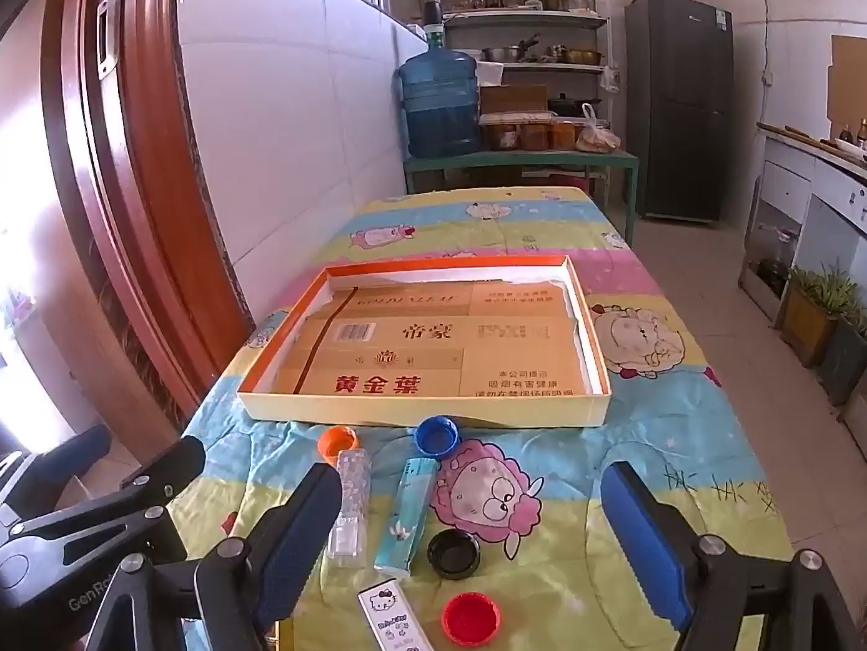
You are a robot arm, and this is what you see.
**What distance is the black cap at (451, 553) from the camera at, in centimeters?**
The depth of the black cap at (451, 553) is 20.7 cm.

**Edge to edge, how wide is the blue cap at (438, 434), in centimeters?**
The span of the blue cap at (438, 434) from edge to edge is 3.2 cm.

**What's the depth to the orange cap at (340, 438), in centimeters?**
The distance between the lens and the orange cap at (340, 438) is 27.7 cm.

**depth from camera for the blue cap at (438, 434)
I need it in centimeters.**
Measured from the camera, the blue cap at (438, 434) is 27.4 cm away.

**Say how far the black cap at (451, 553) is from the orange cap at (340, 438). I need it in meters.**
The distance of the black cap at (451, 553) from the orange cap at (340, 438) is about 0.126 m.

